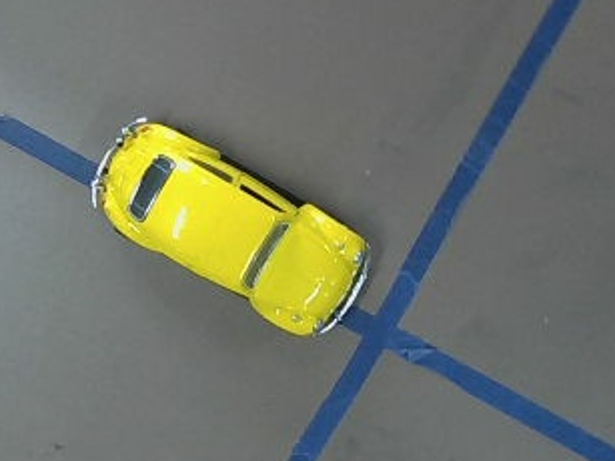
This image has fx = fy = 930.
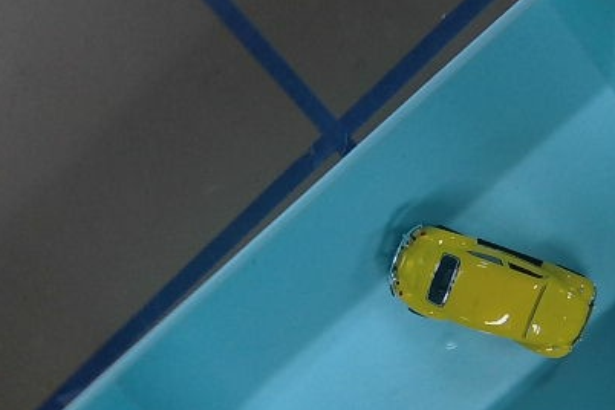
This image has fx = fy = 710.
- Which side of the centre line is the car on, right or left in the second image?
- Right
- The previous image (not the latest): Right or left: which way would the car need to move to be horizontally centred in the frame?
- Right
